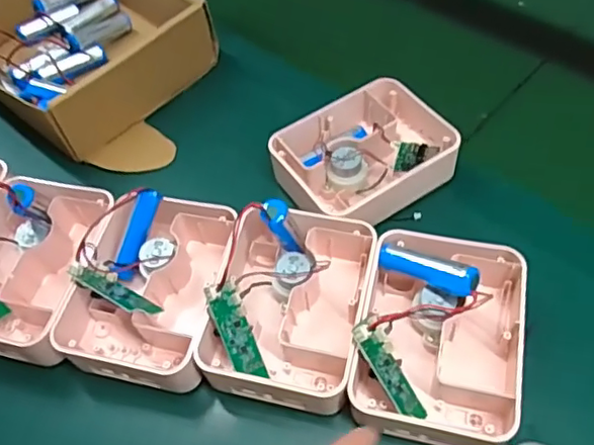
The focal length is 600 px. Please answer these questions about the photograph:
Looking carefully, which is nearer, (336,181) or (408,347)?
(408,347)

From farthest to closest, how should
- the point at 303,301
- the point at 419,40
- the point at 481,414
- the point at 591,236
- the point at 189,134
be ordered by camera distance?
the point at 419,40 > the point at 189,134 > the point at 591,236 > the point at 303,301 > the point at 481,414

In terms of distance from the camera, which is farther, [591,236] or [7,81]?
[7,81]

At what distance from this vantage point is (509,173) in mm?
506

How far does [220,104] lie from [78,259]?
9.10 inches

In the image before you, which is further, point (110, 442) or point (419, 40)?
point (419, 40)

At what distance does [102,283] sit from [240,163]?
186 mm

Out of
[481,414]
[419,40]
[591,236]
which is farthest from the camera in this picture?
[419,40]

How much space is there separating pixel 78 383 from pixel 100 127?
217 mm

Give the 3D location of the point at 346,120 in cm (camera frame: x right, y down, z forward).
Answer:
(4.2, -8.5, 49.6)

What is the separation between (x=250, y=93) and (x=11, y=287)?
0.930 feet

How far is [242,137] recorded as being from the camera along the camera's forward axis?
558 mm

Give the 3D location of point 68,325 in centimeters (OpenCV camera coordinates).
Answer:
(-15.2, 6.8, 40.0)

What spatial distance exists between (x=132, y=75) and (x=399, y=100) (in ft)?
0.755

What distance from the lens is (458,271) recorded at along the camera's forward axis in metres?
0.369

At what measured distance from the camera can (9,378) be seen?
0.419 meters

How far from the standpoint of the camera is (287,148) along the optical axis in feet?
1.533

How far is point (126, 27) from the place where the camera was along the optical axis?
0.608m

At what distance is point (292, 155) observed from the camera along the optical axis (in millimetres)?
467

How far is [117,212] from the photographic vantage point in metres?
0.440

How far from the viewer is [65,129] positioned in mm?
486

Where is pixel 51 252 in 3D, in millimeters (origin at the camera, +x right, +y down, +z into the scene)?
(-187, 22, 455)

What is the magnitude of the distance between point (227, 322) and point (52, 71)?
34.0 centimetres
